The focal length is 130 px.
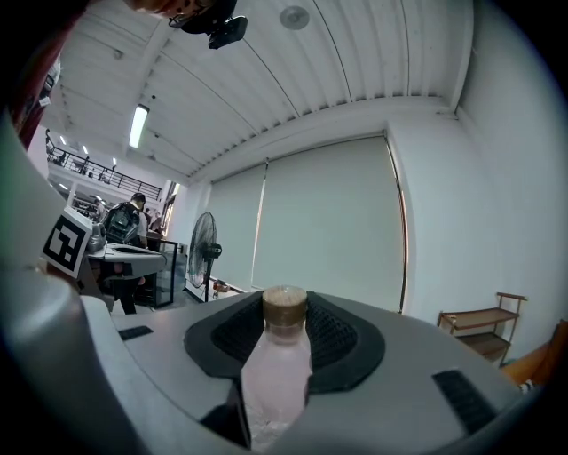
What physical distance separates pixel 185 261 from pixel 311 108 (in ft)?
11.925

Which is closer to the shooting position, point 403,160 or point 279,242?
point 403,160

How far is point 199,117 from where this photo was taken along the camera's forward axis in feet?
5.429

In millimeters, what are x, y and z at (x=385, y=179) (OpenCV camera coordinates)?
(1099, -495, 1217)

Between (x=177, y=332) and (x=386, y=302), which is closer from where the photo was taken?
(x=177, y=332)

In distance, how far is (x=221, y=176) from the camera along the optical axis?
2.921 meters

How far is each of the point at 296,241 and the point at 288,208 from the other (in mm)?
458

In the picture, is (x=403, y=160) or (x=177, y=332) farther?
(x=403, y=160)

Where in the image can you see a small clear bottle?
(276, 374)

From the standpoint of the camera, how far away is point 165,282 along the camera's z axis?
1676mm

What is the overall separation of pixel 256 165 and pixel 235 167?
56.1 centimetres

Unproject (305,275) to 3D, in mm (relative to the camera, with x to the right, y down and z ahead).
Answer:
(234, 551, 1424)

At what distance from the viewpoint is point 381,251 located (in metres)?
1.109

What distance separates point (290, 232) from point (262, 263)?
57.9cm

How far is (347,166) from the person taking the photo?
4.844 ft

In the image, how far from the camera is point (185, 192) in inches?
146.23

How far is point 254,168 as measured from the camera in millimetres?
2372

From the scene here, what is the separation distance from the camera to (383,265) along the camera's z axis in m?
1.067
